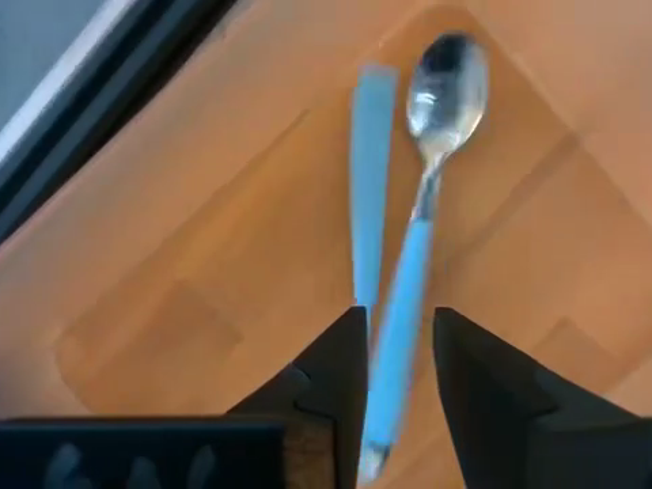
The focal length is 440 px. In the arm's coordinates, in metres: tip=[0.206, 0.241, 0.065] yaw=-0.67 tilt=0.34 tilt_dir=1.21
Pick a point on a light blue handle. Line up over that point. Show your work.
Light blue handle: pixel (401, 321)
Where the gripper would land: (404, 292)
Error right in the picture ≈ -0.001 m
Error up in the picture ≈ -0.011 m
Picture right, in the arm's axes = (cos(yaw), sin(yaw)) = (cos(-0.67), sin(-0.67)) = (0.784, -0.621)
Picture up, in the arm's axes = (-sin(yaw), cos(yaw)) = (0.621, 0.784)
Move = error right × picture right + error up × picture up = -0.001 × (0.784, -0.621) + (-0.011) × (0.621, 0.784) = (-0.008, -0.008) m
Goal = tip + move = (0.206, 0.241) + (-0.008, -0.008) = (0.198, 0.233) m
Distance to move = √((-0.008)² + (-0.008)²) = 0.011 m
Lined up already (within 0.02 m)? 0.011 < 0.02, so yes
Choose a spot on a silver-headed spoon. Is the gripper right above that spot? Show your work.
Silver-headed spoon: pixel (446, 106)
Where the gripper would land: (404, 292)
Error right in the picture ≈ 0.015 m
Error up in the picture ≈ 0.069 m
Picture right, in the arm's axes = (cos(yaw), sin(yaw)) = (cos(-0.67), sin(-0.67)) = (0.784, -0.621)
Picture up, in the arm's axes = (-sin(yaw), cos(yaw)) = (0.621, 0.784)
Move = error right × picture right + error up × picture up = 0.015 × (0.784, -0.621) + 0.069 × (0.621, 0.784) = (0.055, 0.045) m
Goal = tip + move = (0.206, 0.241) + (0.055, 0.045) = (0.261, 0.286) m
Distance to move = √(0.055² + 0.045²) = 0.071 m
Lined up (within 0.02 m)? 0.071 ≥ 0.02, so no
